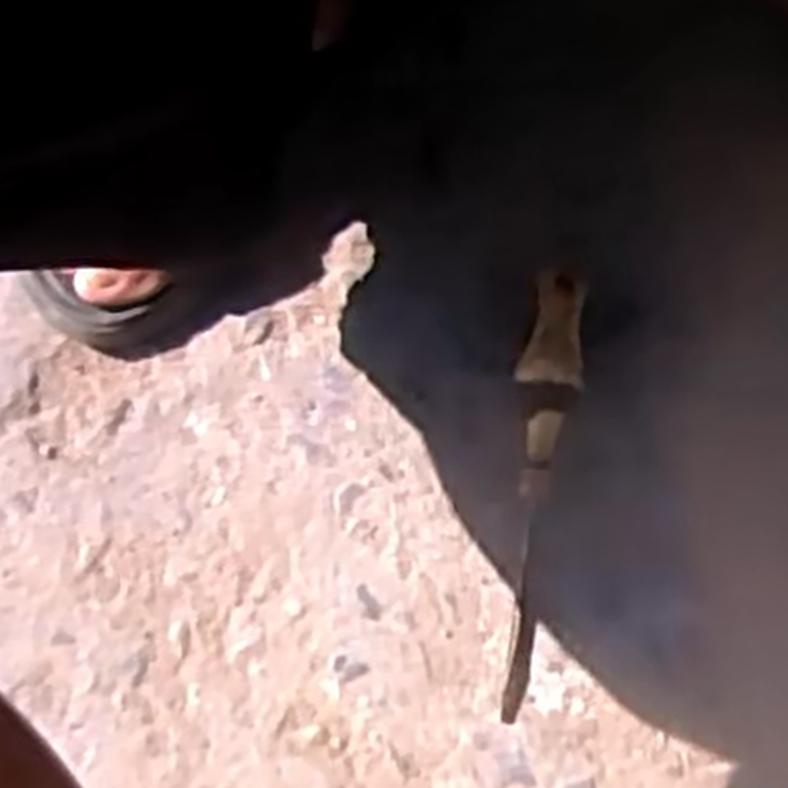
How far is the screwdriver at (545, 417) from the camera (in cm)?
60.7
